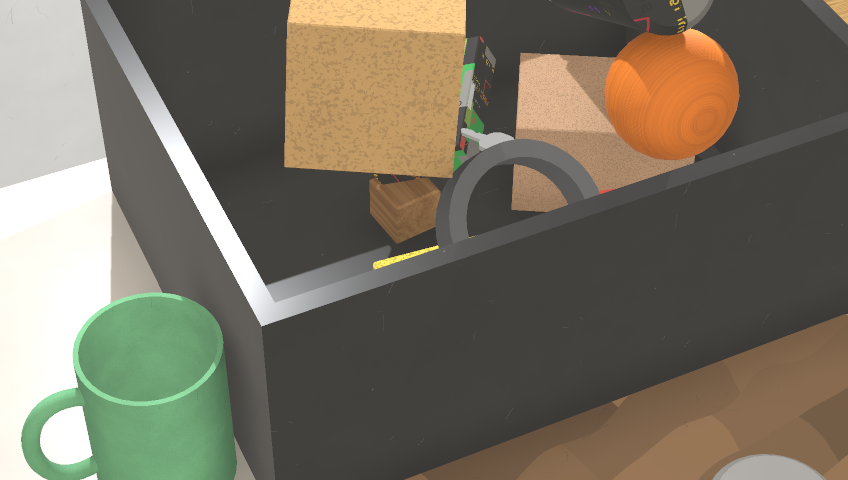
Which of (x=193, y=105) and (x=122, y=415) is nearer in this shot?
(x=122, y=415)

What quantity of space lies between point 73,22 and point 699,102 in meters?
0.503

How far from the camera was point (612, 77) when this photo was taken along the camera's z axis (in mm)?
1050

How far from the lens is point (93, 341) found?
0.953 metres

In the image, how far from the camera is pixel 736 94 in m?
1.047

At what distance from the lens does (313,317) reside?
869mm

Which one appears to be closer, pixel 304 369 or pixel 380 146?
pixel 304 369

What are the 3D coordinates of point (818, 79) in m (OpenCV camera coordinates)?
(0.238, -0.097, 1.051)

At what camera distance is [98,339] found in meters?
0.957

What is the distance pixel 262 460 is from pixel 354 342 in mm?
110

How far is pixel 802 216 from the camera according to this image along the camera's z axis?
3.279 feet

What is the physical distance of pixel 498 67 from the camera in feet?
4.047

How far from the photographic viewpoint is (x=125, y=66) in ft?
3.261

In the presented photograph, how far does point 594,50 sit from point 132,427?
504mm

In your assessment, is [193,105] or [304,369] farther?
[193,105]

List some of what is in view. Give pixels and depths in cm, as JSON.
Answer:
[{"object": "block", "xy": [404, 207], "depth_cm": 110.8}, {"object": "box", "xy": [374, 85], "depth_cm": 96.1}]

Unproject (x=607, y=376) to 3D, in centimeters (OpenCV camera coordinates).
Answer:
(10.8, 8.0, 102.2)

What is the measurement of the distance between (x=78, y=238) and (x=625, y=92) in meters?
0.369
